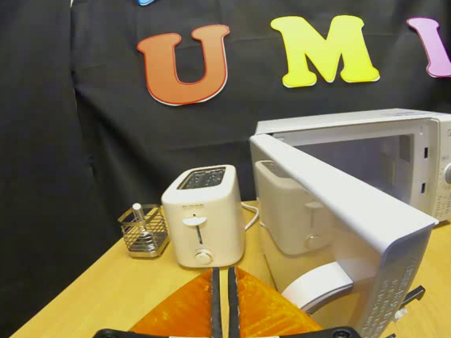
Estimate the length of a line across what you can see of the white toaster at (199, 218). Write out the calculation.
Real size ≈ 12.0 cm
Opposite edges: (168, 224), (240, 212)
Size in pixels = √((240 − 168)² + (224 − 212)²) = 73 px
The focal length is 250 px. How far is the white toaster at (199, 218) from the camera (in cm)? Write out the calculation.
Depth = focal length × real size ÷ size in pixels = 250 × 12.0 ÷ 73 = 41.1 cm
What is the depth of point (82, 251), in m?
0.709
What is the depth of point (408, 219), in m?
0.091
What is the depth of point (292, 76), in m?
0.728
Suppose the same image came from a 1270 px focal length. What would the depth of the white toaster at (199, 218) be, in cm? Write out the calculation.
Depth = focal length × real size ÷ size in pixels = 1270 × 12.0 ÷ 73 = 208.8 cm
